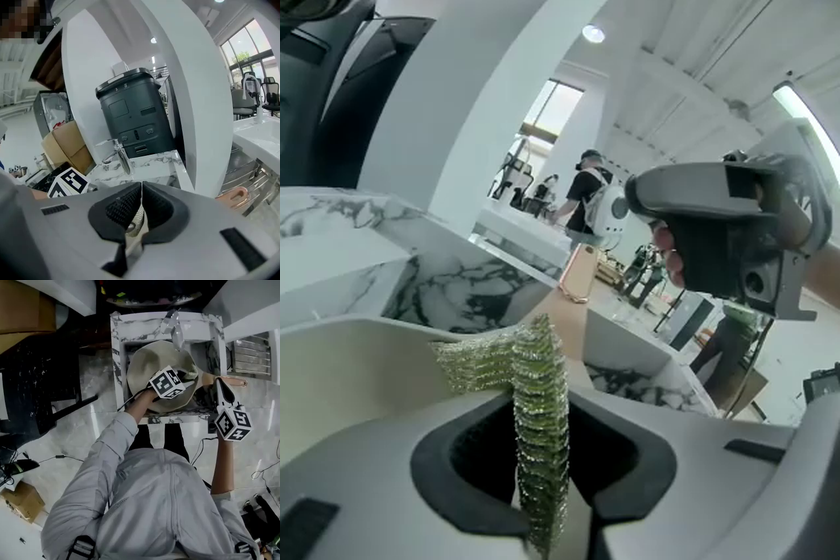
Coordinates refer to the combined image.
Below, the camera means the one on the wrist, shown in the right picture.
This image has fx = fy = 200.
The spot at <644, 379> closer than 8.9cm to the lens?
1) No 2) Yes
1
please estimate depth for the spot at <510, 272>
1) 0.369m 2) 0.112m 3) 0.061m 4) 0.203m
4
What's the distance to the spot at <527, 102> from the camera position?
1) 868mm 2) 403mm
2
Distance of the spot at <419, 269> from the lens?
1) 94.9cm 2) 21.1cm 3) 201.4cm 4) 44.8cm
2
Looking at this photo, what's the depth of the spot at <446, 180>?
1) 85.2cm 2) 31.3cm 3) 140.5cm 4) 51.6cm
2
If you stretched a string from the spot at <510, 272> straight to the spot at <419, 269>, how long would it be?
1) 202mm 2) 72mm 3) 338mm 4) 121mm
4
